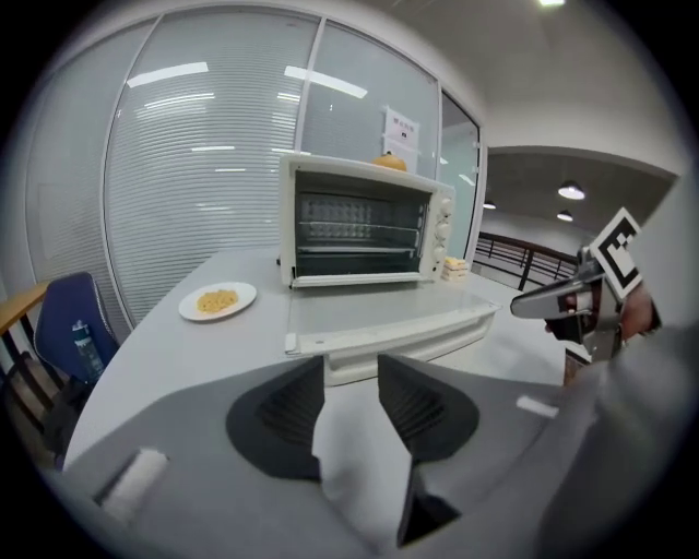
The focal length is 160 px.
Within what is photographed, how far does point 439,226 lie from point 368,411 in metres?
0.405

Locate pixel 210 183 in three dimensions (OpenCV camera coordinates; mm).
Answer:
(-645, -425, 546)

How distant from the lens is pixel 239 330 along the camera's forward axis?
0.661ft

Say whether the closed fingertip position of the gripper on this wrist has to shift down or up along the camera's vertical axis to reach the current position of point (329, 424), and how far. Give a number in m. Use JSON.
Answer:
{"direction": "down", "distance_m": 0.069}

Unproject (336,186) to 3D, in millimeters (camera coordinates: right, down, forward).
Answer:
(-37, -221, 367)

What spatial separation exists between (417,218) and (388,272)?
16.4 cm

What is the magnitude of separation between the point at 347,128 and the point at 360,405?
1.140 meters

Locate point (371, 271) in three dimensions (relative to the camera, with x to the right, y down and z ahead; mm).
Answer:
(50, -15, 413)

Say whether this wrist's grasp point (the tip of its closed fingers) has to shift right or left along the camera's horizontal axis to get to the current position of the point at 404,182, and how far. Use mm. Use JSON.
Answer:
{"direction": "right", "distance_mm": 105}

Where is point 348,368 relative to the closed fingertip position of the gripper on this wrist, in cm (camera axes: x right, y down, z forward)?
(-1.1, 3.8, 4.2)

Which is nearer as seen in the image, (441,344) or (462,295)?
(441,344)

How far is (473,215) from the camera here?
164.3 cm

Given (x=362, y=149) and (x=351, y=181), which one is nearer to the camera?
(x=351, y=181)

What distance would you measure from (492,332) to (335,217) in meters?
0.514

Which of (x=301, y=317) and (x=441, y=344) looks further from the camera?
(x=301, y=317)

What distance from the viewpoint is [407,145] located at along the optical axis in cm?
92.5

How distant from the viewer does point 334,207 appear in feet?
1.657

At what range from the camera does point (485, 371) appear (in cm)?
15.6

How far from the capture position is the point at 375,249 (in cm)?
39.3

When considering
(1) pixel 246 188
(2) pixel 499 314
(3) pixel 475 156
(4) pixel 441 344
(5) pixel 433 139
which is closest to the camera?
(4) pixel 441 344

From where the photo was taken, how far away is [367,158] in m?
0.859

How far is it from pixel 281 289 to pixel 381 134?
1105 mm

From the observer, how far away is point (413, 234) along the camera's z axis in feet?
1.394

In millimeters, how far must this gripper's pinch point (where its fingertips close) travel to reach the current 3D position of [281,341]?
135

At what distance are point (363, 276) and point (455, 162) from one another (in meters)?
1.816

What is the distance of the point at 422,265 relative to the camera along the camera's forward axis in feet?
1.343

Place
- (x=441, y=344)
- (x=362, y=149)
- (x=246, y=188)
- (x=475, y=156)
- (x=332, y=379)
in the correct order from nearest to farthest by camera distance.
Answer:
(x=332, y=379)
(x=441, y=344)
(x=246, y=188)
(x=362, y=149)
(x=475, y=156)
